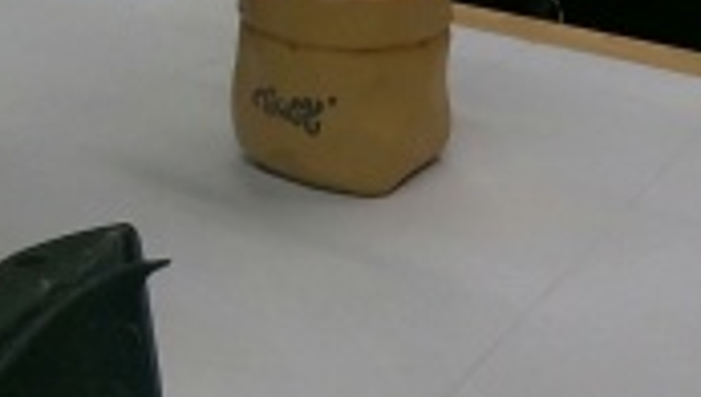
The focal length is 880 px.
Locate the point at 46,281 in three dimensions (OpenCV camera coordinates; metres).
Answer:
(-0.025, 0.007, 0.079)

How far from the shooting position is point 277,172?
35.5 centimetres

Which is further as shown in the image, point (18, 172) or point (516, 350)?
point (18, 172)

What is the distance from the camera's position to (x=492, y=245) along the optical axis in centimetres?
30.1

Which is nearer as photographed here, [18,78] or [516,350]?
[516,350]

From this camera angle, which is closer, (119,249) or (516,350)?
(119,249)

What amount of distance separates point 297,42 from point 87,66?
193 millimetres

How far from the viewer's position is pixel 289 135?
334mm

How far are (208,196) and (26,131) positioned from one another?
4.14 inches

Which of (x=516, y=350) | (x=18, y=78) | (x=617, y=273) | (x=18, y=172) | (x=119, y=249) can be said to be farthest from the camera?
(x=18, y=78)

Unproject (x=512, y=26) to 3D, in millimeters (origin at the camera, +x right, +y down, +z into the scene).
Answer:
(106, -112, 567)

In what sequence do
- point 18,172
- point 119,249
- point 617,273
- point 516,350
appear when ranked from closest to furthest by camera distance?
point 119,249
point 516,350
point 617,273
point 18,172

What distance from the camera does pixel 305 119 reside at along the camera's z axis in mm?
326

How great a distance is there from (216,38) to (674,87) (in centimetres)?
24.9

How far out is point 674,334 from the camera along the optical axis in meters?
0.25

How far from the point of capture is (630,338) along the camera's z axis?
0.820ft

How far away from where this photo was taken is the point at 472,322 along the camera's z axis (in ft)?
0.86

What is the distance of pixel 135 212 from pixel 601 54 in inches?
10.44

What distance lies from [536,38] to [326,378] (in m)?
0.36

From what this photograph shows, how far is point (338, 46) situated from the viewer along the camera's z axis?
0.31m

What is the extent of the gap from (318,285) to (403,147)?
71mm

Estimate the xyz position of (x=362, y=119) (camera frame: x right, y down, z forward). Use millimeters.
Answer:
(6, -28, 321)

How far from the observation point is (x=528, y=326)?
259 millimetres
